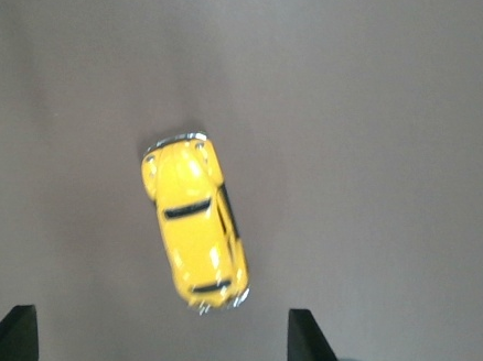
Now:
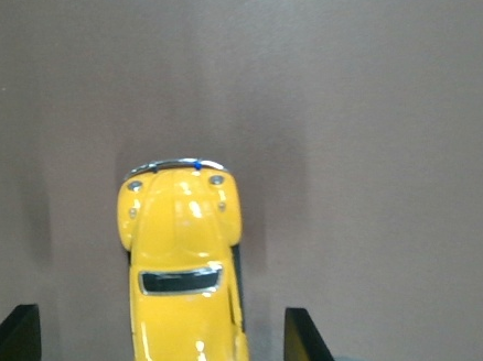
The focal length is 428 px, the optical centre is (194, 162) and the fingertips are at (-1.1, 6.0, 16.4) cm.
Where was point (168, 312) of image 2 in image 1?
[184, 230]
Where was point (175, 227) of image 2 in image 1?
[179, 178]
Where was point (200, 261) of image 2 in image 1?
[197, 196]
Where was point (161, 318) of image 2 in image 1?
[180, 235]
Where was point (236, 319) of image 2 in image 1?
[228, 228]
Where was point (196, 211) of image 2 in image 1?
[190, 166]
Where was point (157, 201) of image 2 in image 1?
[165, 165]
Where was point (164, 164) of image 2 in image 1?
[167, 141]
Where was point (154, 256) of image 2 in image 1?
[170, 199]
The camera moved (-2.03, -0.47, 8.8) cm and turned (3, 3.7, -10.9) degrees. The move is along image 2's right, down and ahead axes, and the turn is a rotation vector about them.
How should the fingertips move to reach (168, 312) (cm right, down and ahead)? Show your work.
Same point in image 1: (184, 230)
Lens distortion: small
With the camera's turn undone = (184, 230) rotated by (-3, -3.7, 10.9) degrees = (141, 248)
Shift in y = 248 - 312 = -64 px
Pixels from centre = 248 - 162 = 86 px
Depth = (focal length * move down - pixels from centre * move ahead) / shift = (428 * (-0.47) - 86 * 8.8) / (-64) = (-201.16 - 756.8) / (-64) = -957.96 / (-64) = 15.0 cm
Right of the camera = (x - centre x) * depth / focal length = (168 - 194) * 15.0 / 428 = -0.9 cm
Down from the camera = (y - centre y) * depth / focal length = (312 - 162) * 15.0 / 428 = 5.3 cm
Offset = (right, down, depth) - fingertips = (-0.9, 5.3, 15.0) - (-1.1, 6.0, 16.4) = (0.2, -0.7, -1.4) cm
Would the fingertips close on that exact spot? yes
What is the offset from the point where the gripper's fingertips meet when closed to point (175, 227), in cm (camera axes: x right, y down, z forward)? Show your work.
Same point in image 1: (179, 178)
Lens distortion: small
With the camera's turn undone = (179, 178) rotated by (-3, -3.7, 10.9) degrees = (146, 195)
Shift in y = 195 - 227 = -32 px
Pixels from centre = 195 - 162 = 33 px
Depth = (focal length * move down - pixels from centre * move ahead) / shift = (428 * (-0.47) - 33 * 8.8) / (-32) = (-201.16 - 290.4) / (-32) = -491.56 / (-32) = 15.4 cm
Right of the camera = (x - centre x) * depth / focal length = (175 - 194) * 15.4 / 428 = -0.7 cm
Down from the camera = (y - centre y) * depth / focal length = (227 - 162) * 15.4 / 428 = 2.3 cm
Offset = (right, down, depth) - fingertips = (-0.7, 2.3, 15.4) - (-1.1, 6.0, 16.4) = (0.4, -3.7, -1.0) cm
Would the fingertips close on that exact spot? no
